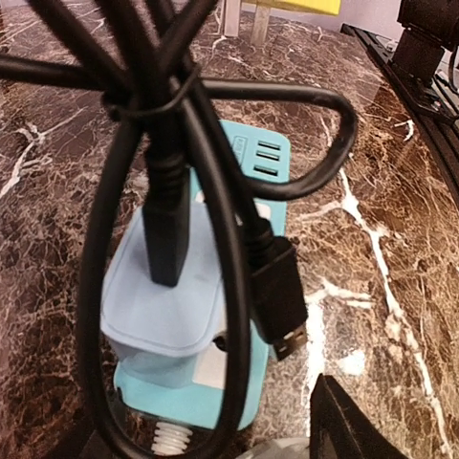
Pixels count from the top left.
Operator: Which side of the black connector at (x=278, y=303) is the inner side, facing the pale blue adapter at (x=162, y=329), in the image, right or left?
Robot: left
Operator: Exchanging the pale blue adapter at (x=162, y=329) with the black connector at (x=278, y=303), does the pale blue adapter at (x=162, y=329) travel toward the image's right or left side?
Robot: right
